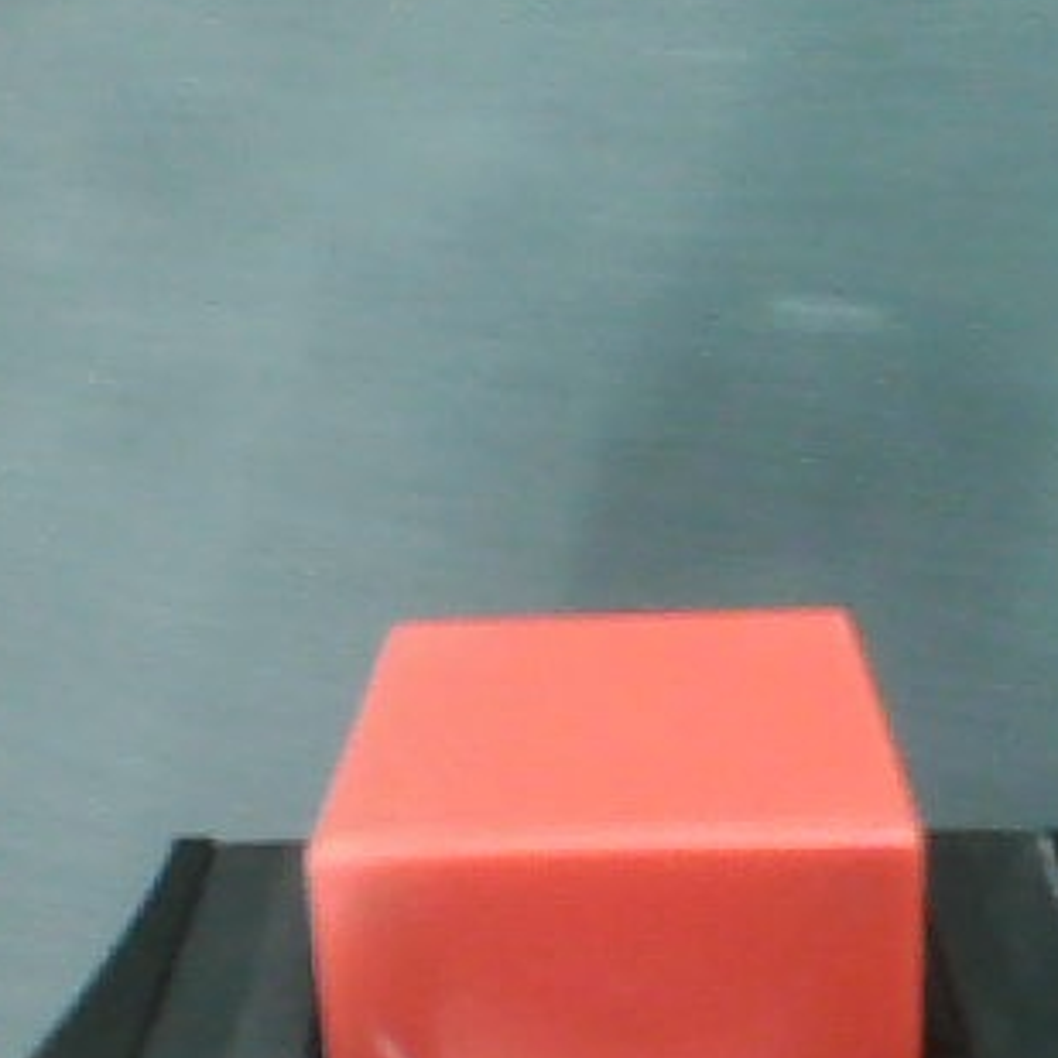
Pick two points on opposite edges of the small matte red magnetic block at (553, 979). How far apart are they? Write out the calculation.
Actual size ≈ 3.4 cm
Endpoints: (319, 986), (918, 970)
Apparent size = √((918 − 319)² + (986 − 970)²) = 599 px
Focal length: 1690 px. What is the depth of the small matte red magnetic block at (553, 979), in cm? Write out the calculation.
Depth = focal length × actual size / apparent size = 1690 × 3.4 / 599 = 9.6 cm
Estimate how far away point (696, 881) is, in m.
0.094
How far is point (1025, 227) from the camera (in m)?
0.234
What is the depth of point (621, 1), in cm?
24.3
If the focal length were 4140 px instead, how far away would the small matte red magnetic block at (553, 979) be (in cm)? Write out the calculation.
Depth = focal length × actual size / apparent size = 4140 × 3.4 / 599 = 23.5 cm
